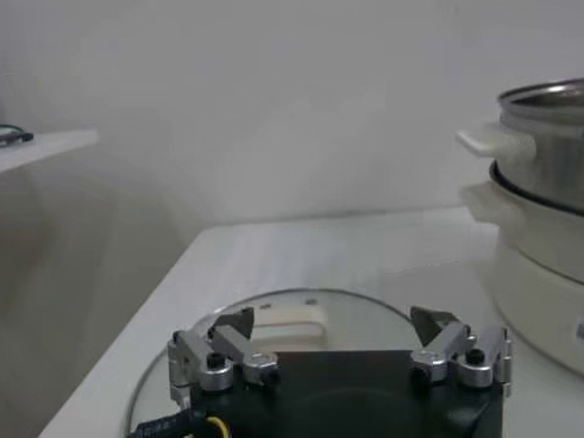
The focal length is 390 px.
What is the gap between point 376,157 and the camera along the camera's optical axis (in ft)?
2.228

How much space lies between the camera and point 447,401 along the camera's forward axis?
0.455ft

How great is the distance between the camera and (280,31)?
24.52 inches

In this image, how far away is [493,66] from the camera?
604 millimetres

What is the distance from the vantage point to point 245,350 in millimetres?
171

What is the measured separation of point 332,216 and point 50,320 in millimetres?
667

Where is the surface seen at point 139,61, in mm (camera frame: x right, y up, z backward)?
(-253, 262, -664)

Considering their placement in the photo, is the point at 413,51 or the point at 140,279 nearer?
the point at 413,51

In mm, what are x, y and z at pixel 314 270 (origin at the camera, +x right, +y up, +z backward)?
(32, -72, -545)

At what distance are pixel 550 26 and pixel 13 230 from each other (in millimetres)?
1028

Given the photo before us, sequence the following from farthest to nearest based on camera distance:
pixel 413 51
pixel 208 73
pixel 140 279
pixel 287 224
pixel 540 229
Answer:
pixel 140 279 → pixel 287 224 → pixel 208 73 → pixel 413 51 → pixel 540 229

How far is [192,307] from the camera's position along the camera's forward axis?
49.5 cm

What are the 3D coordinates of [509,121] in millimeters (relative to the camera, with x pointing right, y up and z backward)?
(188, 84, -327)

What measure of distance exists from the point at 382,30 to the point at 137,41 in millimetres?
397

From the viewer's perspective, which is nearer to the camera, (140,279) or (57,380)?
(140,279)

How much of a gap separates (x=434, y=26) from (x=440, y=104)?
4.64 inches

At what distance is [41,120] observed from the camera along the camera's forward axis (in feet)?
2.362

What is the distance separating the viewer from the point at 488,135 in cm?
33.3

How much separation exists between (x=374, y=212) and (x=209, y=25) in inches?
16.43

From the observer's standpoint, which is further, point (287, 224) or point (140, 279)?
point (140, 279)

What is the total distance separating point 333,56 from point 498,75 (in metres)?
0.267

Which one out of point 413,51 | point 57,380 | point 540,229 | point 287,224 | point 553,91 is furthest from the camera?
point 57,380

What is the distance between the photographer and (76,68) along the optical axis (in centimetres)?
68.0
